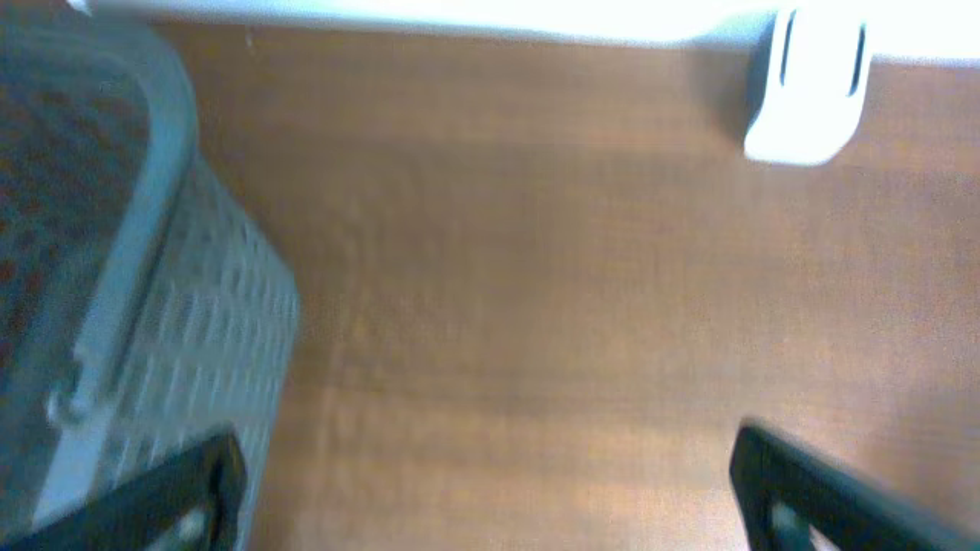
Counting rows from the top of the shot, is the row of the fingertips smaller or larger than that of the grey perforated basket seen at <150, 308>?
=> The row number is larger for the fingertips.
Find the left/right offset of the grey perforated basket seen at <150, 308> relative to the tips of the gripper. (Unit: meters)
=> 0.161m to the left, approximately.
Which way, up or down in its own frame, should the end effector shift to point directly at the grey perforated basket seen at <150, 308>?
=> It's down in the gripper's frame.
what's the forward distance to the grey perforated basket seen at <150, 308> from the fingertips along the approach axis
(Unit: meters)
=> Roughly 0.132m.
